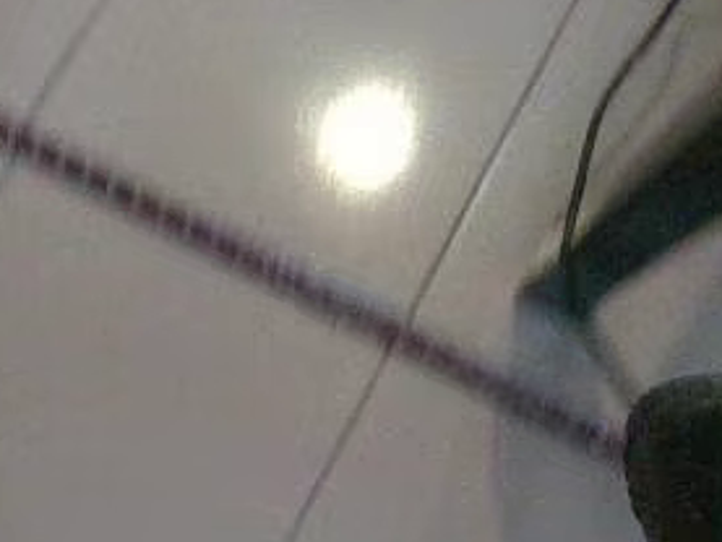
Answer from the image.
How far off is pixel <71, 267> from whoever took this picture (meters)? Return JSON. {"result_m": 0.691}
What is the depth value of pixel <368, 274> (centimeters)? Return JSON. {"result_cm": 70.2}
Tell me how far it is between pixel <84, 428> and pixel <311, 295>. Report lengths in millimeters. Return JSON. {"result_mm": 173}
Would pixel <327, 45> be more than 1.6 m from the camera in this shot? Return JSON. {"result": false}
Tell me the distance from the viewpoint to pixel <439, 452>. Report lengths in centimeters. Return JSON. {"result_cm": 67.1}
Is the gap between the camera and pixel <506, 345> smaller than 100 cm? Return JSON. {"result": true}
